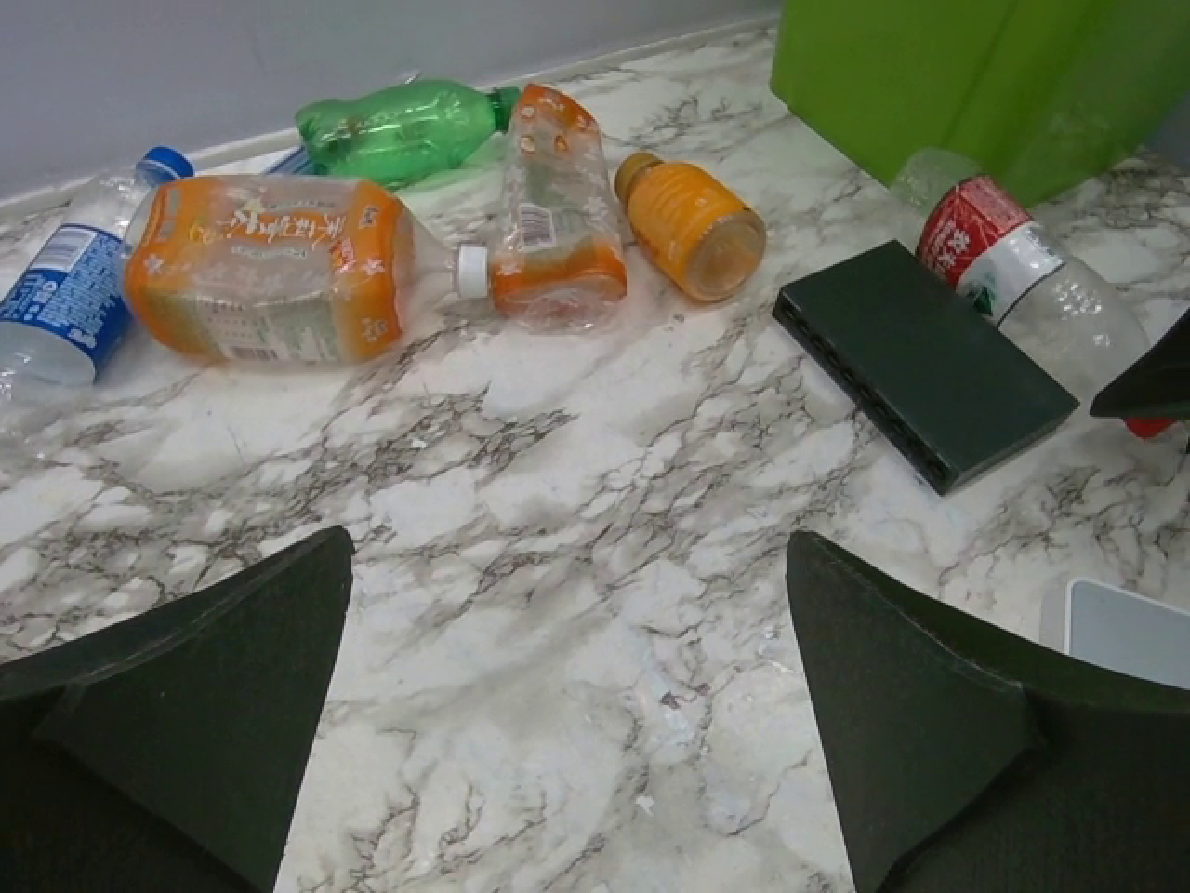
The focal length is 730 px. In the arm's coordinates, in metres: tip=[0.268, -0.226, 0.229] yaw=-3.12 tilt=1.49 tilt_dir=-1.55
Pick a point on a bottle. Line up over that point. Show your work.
Bottle: at (700, 233)
Spot straight below the gripper: (562, 774)
Gap right in the image ≈ 0.073 m
Gap up in the image ≈ 0.289 m
Image right, in the arm's axes = (cos(yaw), sin(yaw)) = (cos(-3.12), sin(-3.12)) = (-1.000, -0.022)
Image up, in the arm's axes = (-sin(yaw), cos(yaw)) = (0.022, -1.000)
Move = gap right × image right + gap up × image up = 0.073 × (-1.000, -0.022) + 0.289 × (0.022, -1.000) = (-0.067, -0.291) m
Goal = tip + move = (0.268, -0.226) + (-0.067, -0.291) = (0.201, -0.517) m
Distance to move = √((-0.067)² + (-0.291)²) = 0.299 m
Already lined up (within 0.02 m)? 0.299 ≥ 0.02, so no
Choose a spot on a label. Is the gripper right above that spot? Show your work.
Label: at (67, 293)
Spot straight below the gripper: (562, 774)
Gap right in the image ≈ -0.281 m
Gap up in the image ≈ 0.234 m
Image right, in the arm's axes = (cos(yaw), sin(yaw)) = (cos(-3.12), sin(-3.12)) = (-1.000, -0.022)
Image up, in the arm's axes = (-sin(yaw), cos(yaw)) = (0.022, -1.000)
Move = gap right × image right + gap up × image up = -0.281 × (-1.000, -0.022) + 0.234 × (0.022, -1.000) = (0.286, -0.228) m
Goal = tip + move = (0.268, -0.226) + (0.286, -0.228) = (0.554, -0.454) m
Distance to move = √(0.286² + (-0.228)²) = 0.366 m
Lined up (within 0.02 m)? 0.366 ≥ 0.02, so no
